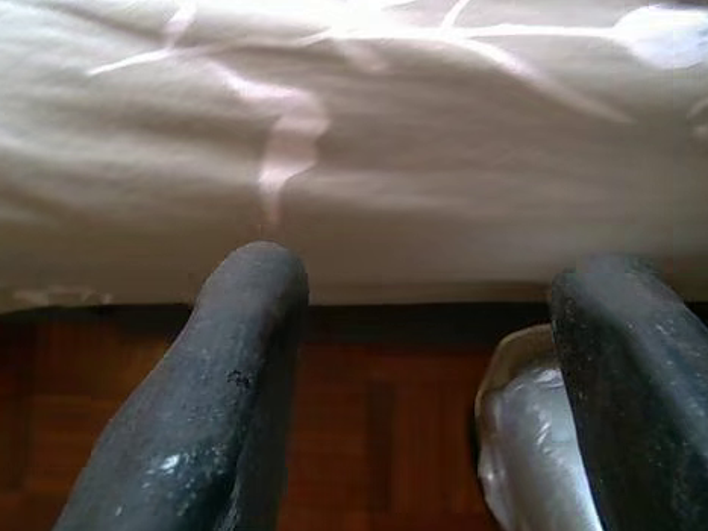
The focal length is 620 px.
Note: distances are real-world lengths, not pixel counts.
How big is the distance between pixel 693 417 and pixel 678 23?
17.4 centimetres

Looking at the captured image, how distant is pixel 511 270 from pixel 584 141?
0.197ft

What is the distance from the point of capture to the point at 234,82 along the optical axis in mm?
223

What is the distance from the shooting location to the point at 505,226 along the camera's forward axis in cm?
22.7

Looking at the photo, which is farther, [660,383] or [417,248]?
[417,248]

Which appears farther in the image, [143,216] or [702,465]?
[143,216]

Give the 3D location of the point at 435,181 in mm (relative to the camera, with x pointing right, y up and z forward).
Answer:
(30, 30, 220)

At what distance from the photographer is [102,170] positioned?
23.7 centimetres

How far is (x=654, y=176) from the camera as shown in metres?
0.21

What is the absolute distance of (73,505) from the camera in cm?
5.7

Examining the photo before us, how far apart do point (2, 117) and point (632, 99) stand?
232 millimetres

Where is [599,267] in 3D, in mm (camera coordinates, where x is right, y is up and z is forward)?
(37, 0, 91)

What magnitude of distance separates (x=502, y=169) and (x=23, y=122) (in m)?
0.18

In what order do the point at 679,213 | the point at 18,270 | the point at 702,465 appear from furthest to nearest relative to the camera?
the point at 18,270
the point at 679,213
the point at 702,465

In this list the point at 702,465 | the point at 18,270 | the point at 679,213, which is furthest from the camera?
the point at 18,270

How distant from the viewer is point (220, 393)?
0.06 metres

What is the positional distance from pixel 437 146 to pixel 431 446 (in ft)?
1.59

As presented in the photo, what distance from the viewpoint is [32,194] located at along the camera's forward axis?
244 mm

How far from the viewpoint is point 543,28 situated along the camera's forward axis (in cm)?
20.0

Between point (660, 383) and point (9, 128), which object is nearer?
point (660, 383)

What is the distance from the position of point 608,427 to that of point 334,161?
0.16 metres

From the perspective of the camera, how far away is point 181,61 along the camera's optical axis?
0.23 meters

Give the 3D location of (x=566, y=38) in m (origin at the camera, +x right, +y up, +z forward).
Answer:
(0.071, 0.076, 0.198)
